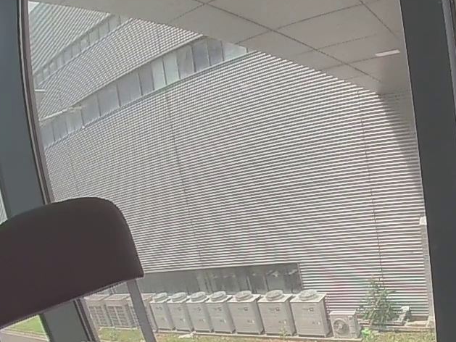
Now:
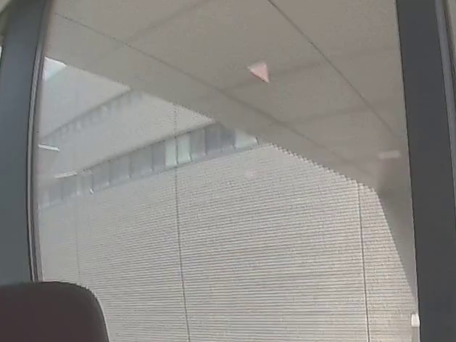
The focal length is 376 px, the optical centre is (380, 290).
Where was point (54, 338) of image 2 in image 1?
[87, 248]
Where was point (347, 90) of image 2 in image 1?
out of view
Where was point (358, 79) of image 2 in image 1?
out of view
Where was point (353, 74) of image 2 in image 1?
out of view
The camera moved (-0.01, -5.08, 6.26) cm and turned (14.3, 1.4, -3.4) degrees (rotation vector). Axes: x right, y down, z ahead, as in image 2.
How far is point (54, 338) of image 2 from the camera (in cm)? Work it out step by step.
Match in image 1: (87, 248)
Lens distortion: too large to triangulate
Depth by eye ≈ 58.4 cm
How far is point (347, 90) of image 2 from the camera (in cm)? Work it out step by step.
Match in image 1: out of view, so can't triangulate
Depth by eye ≈ 69.6 cm
